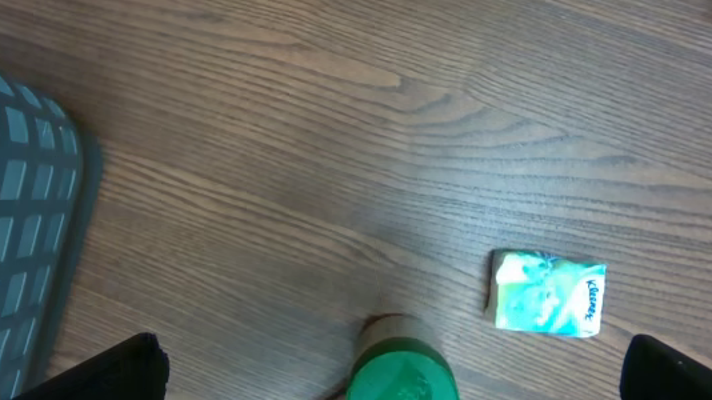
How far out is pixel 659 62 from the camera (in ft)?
1.024

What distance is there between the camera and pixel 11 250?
254mm

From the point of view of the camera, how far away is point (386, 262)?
32.4 cm

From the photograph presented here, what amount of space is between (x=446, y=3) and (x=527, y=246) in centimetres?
19.3

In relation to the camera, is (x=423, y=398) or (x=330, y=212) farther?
(x=330, y=212)

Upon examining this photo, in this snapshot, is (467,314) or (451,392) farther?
(467,314)

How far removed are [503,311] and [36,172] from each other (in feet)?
0.997

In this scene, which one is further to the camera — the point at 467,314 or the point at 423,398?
the point at 467,314

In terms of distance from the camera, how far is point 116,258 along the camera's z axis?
13.37 inches

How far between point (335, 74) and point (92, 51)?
0.624 feet

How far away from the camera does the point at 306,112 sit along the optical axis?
0.331 metres

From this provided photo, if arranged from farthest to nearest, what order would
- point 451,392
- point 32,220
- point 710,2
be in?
point 710,2
point 32,220
point 451,392

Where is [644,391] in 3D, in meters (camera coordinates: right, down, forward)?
(0.054, 0.036, 0.077)

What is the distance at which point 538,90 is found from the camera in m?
0.319

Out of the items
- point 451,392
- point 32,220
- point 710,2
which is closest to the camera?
point 451,392

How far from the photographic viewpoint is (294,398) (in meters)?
0.327

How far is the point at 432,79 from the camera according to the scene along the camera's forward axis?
32.5cm

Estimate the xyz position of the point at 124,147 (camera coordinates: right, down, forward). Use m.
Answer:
(-0.178, -0.040, 0.341)

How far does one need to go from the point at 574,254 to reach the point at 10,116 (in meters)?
0.365

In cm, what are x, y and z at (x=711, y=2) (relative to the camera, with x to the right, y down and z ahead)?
(26.6, -14.8, 31.1)

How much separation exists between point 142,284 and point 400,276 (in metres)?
0.198

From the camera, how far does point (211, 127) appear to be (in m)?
0.336

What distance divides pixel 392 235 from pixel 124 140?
0.218 metres
